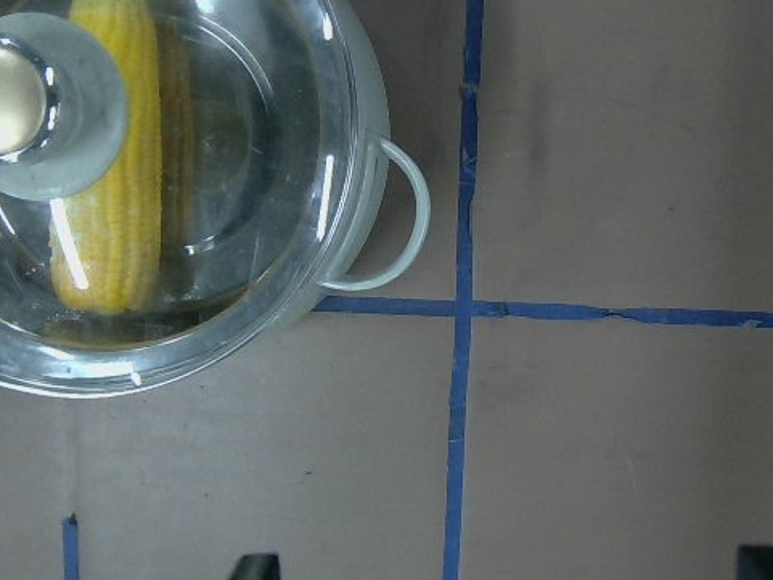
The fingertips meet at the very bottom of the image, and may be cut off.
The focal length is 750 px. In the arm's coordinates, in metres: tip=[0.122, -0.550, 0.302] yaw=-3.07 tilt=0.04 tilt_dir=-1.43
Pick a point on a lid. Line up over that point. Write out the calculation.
Lid: at (143, 138)
Where the gripper would land: (471, 355)
Gap right in the image ≈ -0.158 m
Gap up in the image ≈ 0.125 m
Image right, in the arm's axes = (cos(yaw), sin(yaw)) = (cos(-3.07), sin(-3.07)) = (-0.997, -0.072)
Image up, in the arm's axes = (-sin(yaw), cos(yaw)) = (0.072, -0.997)
Move = gap right · image right + gap up · image up = -0.158 · (-0.997, -0.072) + 0.125 · (0.072, -0.997) = (0.167, -0.113) m
Goal = tip + move = (0.122, -0.550) + (0.167, -0.113) = (0.289, -0.663) m
Length of the move = √(0.167² + (-0.113)²) = 0.202 m
Lined up before the move (within 0.02 m)? 0.202 ≥ 0.02, so no
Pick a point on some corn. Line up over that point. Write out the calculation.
Corn: at (103, 232)
Where the gripper would land: (471, 355)
Gap right in the image ≈ -0.177 m
Gap up in the image ≈ 0.080 m
Image right, in the arm's axes = (cos(yaw), sin(yaw)) = (cos(-3.07), sin(-3.07)) = (-0.997, -0.072)
Image up, in the arm's axes = (-sin(yaw), cos(yaw)) = (0.072, -0.997)
Move = gap right · image right + gap up · image up = -0.177 · (-0.997, -0.072) + 0.080 · (0.072, -0.997) = (0.182, -0.067) m
Goal = tip + move = (0.122, -0.550) + (0.182, -0.067) = (0.304, -0.617) m
Length of the move = √(0.182² + (-0.067)²) = 0.194 m
Lined up before the move (within 0.02 m)? 0.194 ≥ 0.02, so no
